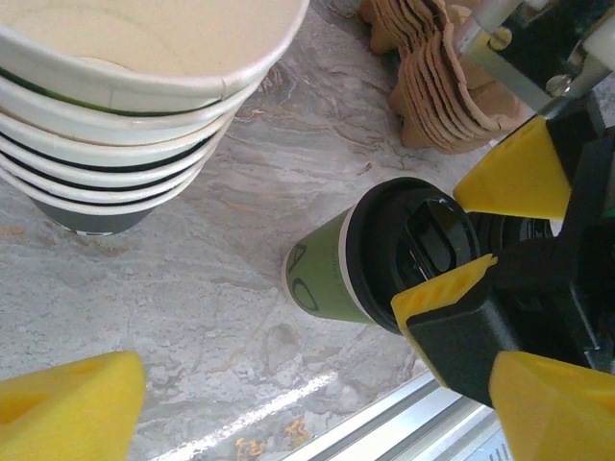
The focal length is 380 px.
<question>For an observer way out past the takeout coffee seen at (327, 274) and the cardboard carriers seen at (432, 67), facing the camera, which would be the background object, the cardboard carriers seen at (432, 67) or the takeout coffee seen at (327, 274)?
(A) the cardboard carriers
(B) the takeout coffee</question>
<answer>B</answer>
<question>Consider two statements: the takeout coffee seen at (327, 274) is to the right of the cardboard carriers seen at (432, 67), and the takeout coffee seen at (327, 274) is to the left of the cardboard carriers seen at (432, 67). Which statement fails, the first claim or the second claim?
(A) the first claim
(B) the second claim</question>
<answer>A</answer>
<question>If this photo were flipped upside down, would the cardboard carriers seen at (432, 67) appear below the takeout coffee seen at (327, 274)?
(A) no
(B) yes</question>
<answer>B</answer>
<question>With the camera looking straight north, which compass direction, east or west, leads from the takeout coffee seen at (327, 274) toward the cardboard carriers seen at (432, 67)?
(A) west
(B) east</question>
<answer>B</answer>
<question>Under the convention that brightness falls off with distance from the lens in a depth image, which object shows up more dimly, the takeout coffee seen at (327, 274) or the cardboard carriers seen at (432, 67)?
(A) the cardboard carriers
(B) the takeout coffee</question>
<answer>A</answer>
